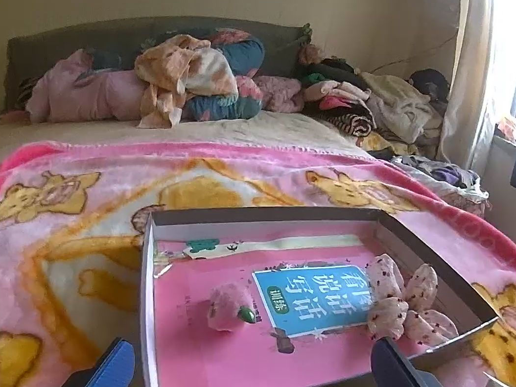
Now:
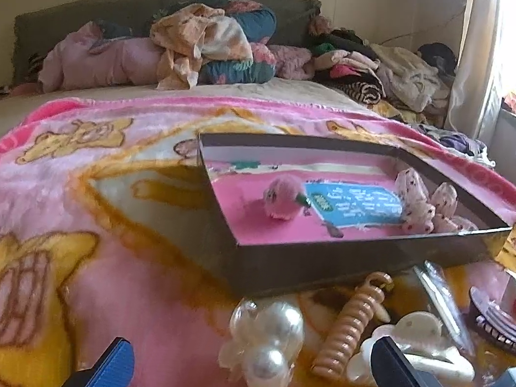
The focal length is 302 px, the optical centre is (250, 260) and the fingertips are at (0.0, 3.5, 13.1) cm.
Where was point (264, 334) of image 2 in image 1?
out of view
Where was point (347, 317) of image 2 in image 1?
out of view
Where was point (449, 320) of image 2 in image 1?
out of view
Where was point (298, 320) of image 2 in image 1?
out of view
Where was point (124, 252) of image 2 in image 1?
[61, 369]
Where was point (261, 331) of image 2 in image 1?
out of view
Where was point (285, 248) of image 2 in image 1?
out of view
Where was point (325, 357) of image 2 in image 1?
out of view
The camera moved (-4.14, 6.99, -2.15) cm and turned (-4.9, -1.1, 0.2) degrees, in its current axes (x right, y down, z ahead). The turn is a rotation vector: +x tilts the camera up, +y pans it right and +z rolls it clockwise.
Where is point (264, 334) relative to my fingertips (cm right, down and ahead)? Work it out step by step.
Match in image 1: out of view, so can't triangulate
Estimated depth ≈ 13.5 cm
Right of the camera = (x - centre x) · depth / focal length = (264 - 250) · 13.5 / 302 = 0.6 cm
Down from the camera = (y - centre y) · depth / focal length = (334 - 260) · 13.5 / 302 = 3.3 cm
From the fingertips = (right, down, depth) - fingertips = (0.6, 3.3, 13.5) - (0.0, 3.5, 13.1) = (0.6, -0.2, 0.4) cm
If I closed now, would that point be between the fingertips? yes
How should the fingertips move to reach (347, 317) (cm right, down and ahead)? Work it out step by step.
Match in image 1: out of view, so can't triangulate
Estimated depth ≈ 16.2 cm
Right of the camera ≈ 5.5 cm
Down from the camera ≈ 3.2 cm
From the fingertips = (right, down, depth) - fingertips = (5.5, 3.2, 16.2) - (0.0, 3.5, 13.1) = (5.5, -0.3, 3.1) cm
If I closed now, would that point be between the fingertips? no
